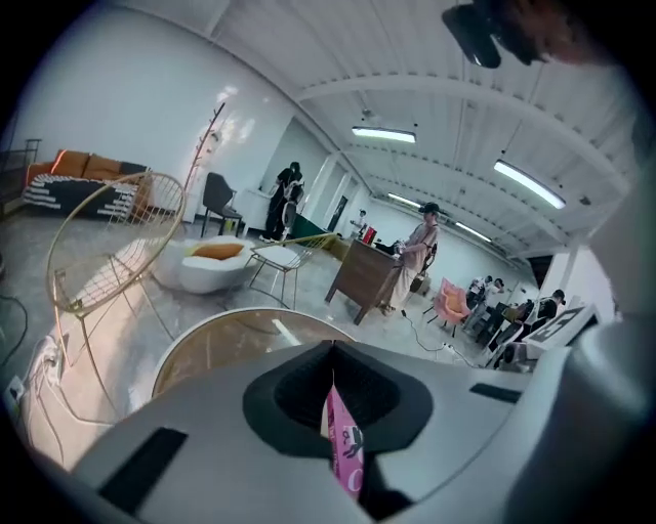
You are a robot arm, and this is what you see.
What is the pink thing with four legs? A chair
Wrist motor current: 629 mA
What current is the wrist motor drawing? The wrist motor is drawing 629 mA.
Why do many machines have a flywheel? A flywheel stores rotational energy and helps keep the machine's speed steady.
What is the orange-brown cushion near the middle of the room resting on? The cushion is resting on a rounded white seat.
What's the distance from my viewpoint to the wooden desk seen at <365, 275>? Approx. 146 centimetres
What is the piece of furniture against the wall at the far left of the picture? A sofa
